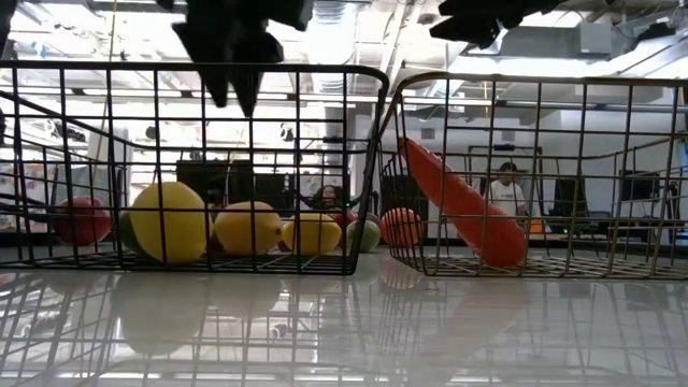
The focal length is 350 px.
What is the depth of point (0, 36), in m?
0.39
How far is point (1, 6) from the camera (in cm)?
38.4
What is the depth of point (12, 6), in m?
0.39
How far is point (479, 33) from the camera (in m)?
0.46
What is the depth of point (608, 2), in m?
0.41
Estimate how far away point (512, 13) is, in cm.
42.9
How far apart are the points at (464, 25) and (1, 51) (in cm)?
54.8
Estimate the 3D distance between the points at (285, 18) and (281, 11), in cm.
2.0
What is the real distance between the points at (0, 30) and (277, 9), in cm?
32.1
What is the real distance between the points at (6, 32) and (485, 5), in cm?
53.1
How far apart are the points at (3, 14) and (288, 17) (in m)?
0.32
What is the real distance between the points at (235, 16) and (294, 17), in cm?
5.6
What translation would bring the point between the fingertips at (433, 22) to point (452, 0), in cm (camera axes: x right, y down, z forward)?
1.0, -0.4, -4.0
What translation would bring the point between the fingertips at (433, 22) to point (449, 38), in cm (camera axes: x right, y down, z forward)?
2.9, 0.5, 3.2
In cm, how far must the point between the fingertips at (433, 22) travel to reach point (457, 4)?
4.4
